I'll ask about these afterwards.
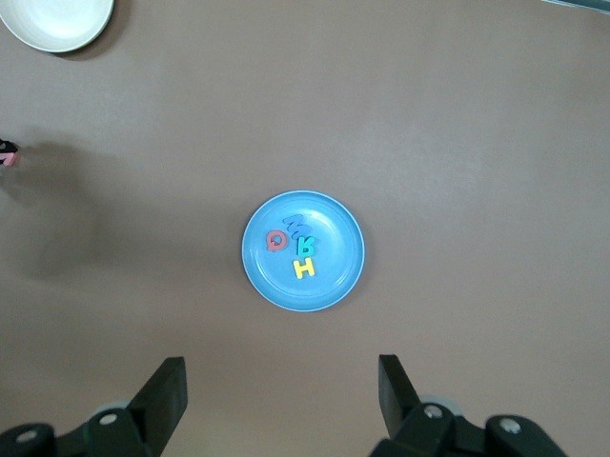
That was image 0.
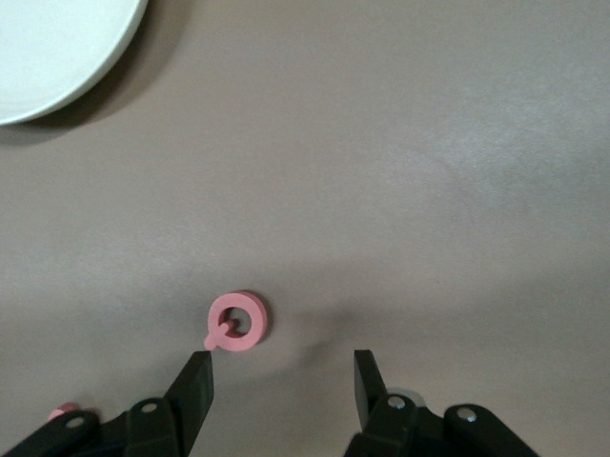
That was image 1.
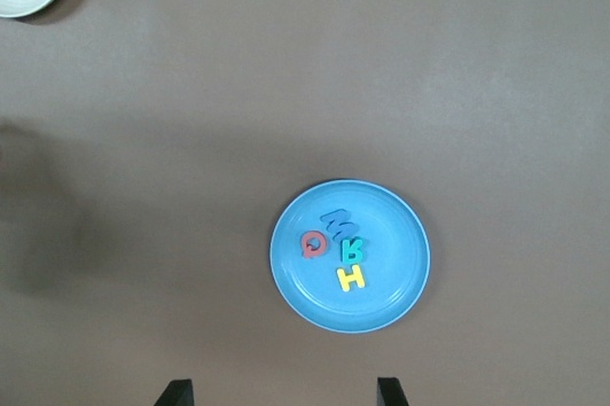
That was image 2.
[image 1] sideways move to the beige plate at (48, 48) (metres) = left 0.15
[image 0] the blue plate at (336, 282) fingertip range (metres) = 0.45
